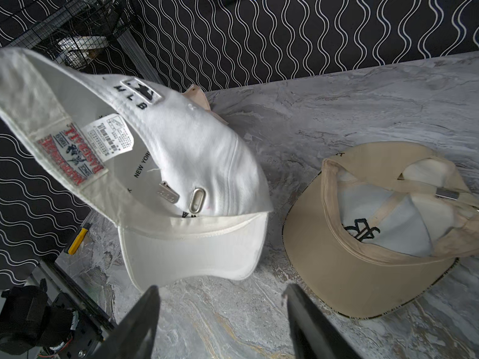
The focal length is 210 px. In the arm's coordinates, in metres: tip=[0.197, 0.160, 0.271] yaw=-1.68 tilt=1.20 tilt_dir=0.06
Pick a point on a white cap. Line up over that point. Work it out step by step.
White cap: at (195, 136)
Where the gripper would land: (303, 344)
Offset right in the picture: about -0.032 m
Offset up in the picture: about 0.125 m
Picture right, in the arm's axes = (cos(yaw), sin(yaw)) = (cos(-1.68), sin(-1.68)) = (-0.109, -0.994)
Picture up, in the arm's axes = (-sin(yaw), cos(yaw)) = (0.994, -0.109)
Move = offset right * picture right + offset up * picture up = -0.032 * (-0.109, -0.994) + 0.125 * (0.994, -0.109) = (0.128, 0.018) m
Goal = tip + move = (0.197, 0.160) + (0.128, 0.018) = (0.325, 0.178) m
Distance to move = sqrt(0.128^2 + 0.018^2) = 0.129 m
Already lined up (within 0.02 m)? 0.129 >= 0.02, so no
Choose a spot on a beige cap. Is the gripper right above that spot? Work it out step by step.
Beige cap: at (353, 271)
Where the gripper would land: (303, 344)
Offset right in the picture: about 0.089 m
Offset up in the picture: about 0.077 m
Picture right, in the arm's axes = (cos(yaw), sin(yaw)) = (cos(-1.68), sin(-1.68)) = (-0.109, -0.994)
Picture up, in the arm's axes = (-sin(yaw), cos(yaw)) = (0.994, -0.109)
Move = offset right * picture right + offset up * picture up = 0.089 * (-0.109, -0.994) + 0.077 * (0.994, -0.109) = (0.067, -0.097) m
Goal = tip + move = (0.197, 0.160) + (0.067, -0.097) = (0.264, 0.063) m
Distance to move = sqrt(0.067^2 + (-0.097)^2) = 0.118 m
Lined up (within 0.02 m)? 0.118 >= 0.02, so no
